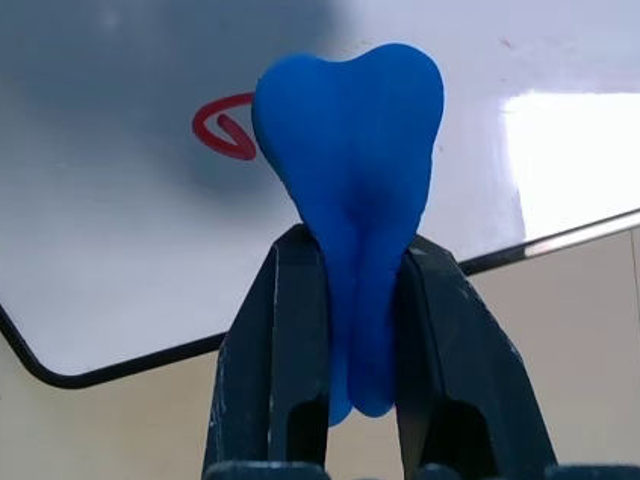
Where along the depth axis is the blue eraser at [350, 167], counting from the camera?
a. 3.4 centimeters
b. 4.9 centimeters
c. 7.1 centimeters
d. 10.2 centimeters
d. 10.2 centimeters
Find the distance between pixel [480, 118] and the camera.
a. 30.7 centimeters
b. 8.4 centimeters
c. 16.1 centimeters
c. 16.1 centimeters
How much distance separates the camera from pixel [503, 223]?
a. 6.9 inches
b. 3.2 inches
a. 6.9 inches
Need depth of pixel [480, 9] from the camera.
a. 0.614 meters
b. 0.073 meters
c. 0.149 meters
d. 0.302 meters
c. 0.149 meters
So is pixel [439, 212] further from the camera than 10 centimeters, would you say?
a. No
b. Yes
b. Yes
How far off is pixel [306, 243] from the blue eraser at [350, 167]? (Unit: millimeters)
16 millimeters
